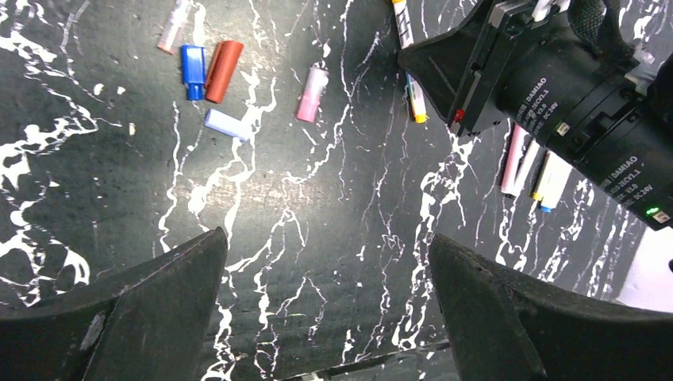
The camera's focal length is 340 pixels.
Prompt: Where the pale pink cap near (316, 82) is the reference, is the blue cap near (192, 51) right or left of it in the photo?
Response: left

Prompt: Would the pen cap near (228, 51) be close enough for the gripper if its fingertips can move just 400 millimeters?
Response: yes

